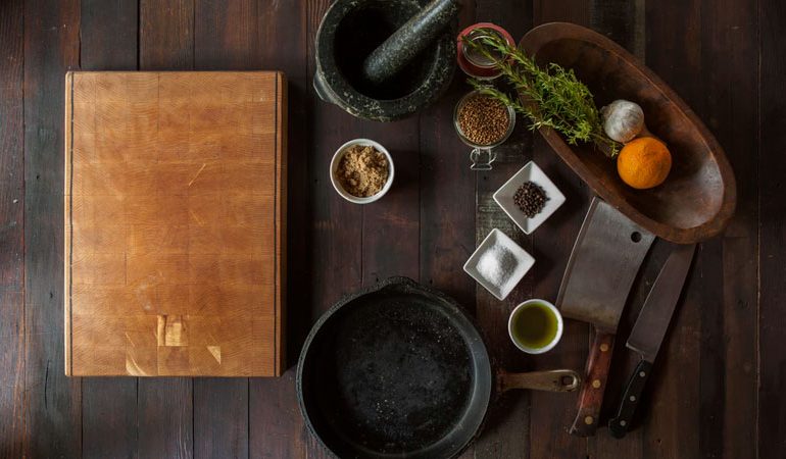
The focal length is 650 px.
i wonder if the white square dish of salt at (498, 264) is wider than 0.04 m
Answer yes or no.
yes
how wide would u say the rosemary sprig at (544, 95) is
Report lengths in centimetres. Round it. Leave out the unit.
7
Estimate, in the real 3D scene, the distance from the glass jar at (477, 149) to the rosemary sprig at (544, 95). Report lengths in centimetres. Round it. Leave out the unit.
11
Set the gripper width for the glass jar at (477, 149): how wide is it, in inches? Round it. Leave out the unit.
3
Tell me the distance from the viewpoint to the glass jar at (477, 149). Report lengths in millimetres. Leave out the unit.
866
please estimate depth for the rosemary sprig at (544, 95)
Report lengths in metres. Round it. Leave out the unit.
0.82
